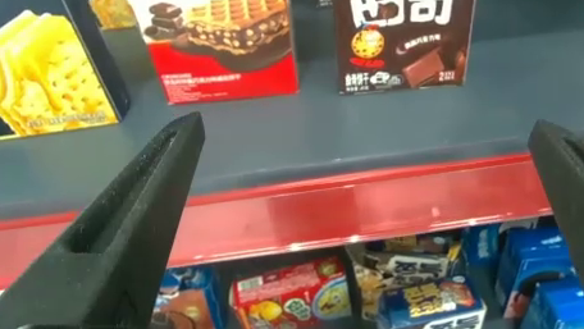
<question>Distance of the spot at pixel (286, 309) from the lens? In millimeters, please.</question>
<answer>588 millimeters</answer>
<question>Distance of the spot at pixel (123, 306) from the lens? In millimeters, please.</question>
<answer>83 millimeters</answer>
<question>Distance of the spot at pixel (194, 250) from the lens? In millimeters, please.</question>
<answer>254 millimeters</answer>
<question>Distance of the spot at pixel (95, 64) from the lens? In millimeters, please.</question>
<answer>283 millimeters</answer>
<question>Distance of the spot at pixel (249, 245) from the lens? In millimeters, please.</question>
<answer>252 millimeters</answer>
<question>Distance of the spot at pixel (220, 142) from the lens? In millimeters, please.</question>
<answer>278 millimeters</answer>
